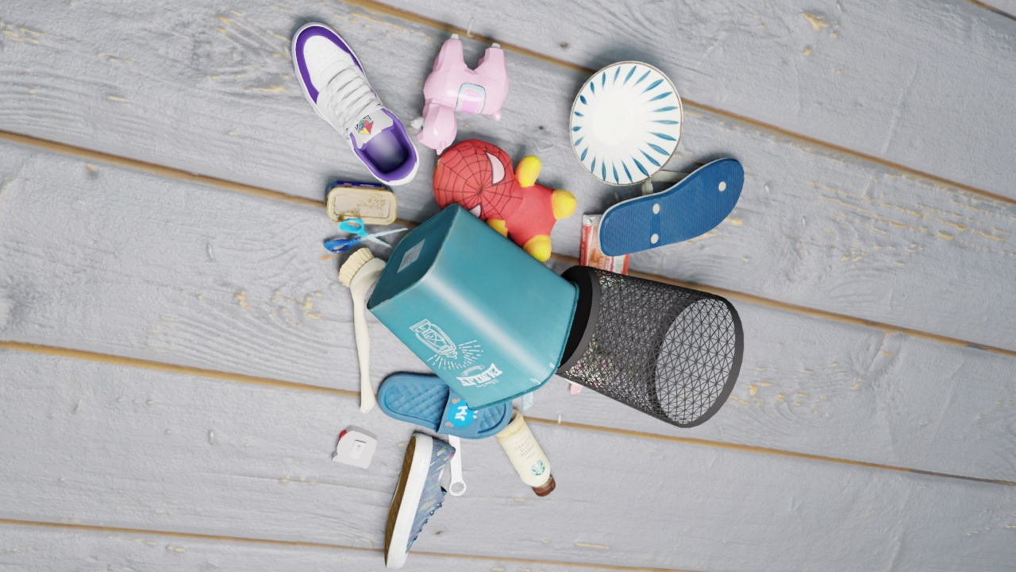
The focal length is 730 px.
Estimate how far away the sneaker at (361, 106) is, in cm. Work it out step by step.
Edges: (298, 28), (403, 184)
Actual size parallel to the image plane ~ 24.9 cm
Size in pixels = sqrt((403 - 298)**2 + (184 - 28)**2) = 188 px
Depth = focal length * actual size / size in pixels = 730 * 24.9 / 188 = 96.7 cm
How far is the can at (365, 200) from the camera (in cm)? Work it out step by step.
Edges: (325, 200), (397, 207)
Actual size parallel to the image plane ~ 10.2 cm
Size in pixels = sqrt((397 - 325)**2 + (207 - 200)**2) = 72 px
Depth = focal length * actual size / size in pixels = 730 * 10.2 / 72 = 103.4 cm
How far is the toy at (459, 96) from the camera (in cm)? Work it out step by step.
Edges: (458, 36), (424, 145)
Actual size parallel to the image plane ~ 15.7 cm
Size in pixels = sqrt((458 - 424)**2 + (145 - 36)**2) = 114 px
Depth = focal length * actual size / size in pixels = 730 * 15.7 / 114 = 100.5 cm
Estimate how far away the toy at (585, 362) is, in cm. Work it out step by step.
Edges: (601, 344), (568, 390)
Actual size parallel to the image plane ~ 9.4 cm
Size in pixels = sqrt((601 - 568)**2 + (390 - 344)**2) = 57 px
Depth = focal length * actual size / size in pixels = 730 * 9.4 / 57 = 120.4 cm
